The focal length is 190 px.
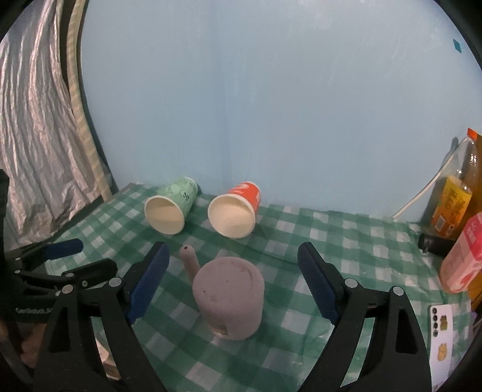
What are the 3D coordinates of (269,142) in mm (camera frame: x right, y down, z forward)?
(71, -108, 357)

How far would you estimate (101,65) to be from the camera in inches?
14.70

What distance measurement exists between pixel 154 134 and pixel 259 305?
0.462 meters

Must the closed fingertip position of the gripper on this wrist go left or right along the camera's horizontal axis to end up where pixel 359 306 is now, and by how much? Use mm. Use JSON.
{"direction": "right", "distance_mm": 49}

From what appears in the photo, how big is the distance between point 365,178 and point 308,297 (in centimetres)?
26.2

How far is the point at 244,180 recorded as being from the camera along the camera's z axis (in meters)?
0.423

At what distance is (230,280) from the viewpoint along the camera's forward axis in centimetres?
16.0

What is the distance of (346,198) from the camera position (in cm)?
35.3

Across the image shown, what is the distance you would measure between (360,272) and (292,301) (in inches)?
5.16

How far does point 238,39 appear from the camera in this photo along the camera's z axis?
26.1 cm

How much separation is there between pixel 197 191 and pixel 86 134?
48.0 centimetres

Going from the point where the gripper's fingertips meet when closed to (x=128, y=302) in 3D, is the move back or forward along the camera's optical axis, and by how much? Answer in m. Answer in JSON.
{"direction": "back", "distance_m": 0.069}

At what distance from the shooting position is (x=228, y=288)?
0.501ft

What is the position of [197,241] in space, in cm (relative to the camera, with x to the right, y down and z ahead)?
(-6.7, 8.5, 33.4)

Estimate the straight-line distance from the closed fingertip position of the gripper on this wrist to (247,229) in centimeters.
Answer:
19.8

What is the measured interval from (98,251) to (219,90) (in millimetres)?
421

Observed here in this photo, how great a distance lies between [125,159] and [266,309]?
1.937 ft

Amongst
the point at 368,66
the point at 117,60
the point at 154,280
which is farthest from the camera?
the point at 117,60

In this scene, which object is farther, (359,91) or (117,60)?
(117,60)

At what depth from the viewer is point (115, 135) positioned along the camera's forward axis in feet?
1.658

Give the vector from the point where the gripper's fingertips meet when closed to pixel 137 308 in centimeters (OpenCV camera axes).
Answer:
(-4.4, 1.3, -6.7)

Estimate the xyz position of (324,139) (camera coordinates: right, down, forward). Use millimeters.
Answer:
(172, -107, 313)

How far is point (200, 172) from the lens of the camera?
1.501 ft

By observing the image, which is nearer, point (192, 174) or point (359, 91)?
point (359, 91)

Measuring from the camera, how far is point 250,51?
26.9 centimetres

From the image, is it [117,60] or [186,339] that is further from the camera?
[117,60]

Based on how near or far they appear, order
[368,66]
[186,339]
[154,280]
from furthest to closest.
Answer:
1. [368,66]
2. [186,339]
3. [154,280]
